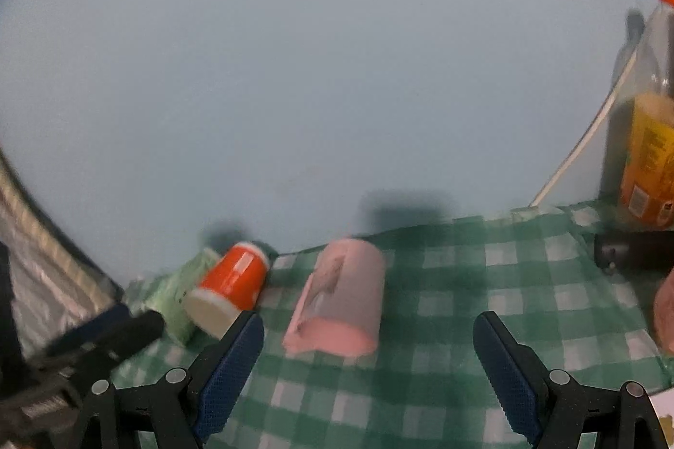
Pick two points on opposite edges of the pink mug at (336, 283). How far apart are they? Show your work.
Real span ≈ 11.5 cm
Opposite edges: (329, 353), (342, 238)
Span in the image = √((342 − 329)² + (353 − 238)²) = 116 px
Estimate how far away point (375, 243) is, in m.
0.369
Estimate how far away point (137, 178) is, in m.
0.326
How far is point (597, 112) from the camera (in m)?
0.221
